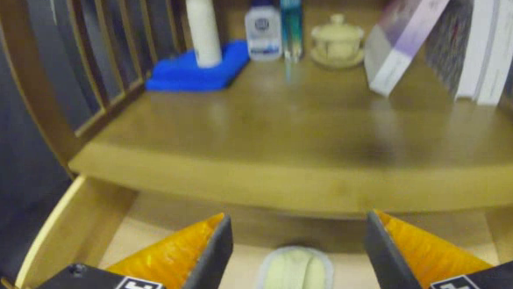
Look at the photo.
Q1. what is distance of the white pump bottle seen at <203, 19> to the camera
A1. 41.9 cm

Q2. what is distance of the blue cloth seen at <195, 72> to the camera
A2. 40.7 cm

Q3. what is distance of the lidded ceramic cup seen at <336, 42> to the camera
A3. 41.2 cm

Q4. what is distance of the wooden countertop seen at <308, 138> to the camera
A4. 30.0 cm

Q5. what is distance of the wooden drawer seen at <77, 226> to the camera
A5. 23.1 cm

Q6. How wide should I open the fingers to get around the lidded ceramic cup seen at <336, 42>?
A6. 8.0 cm

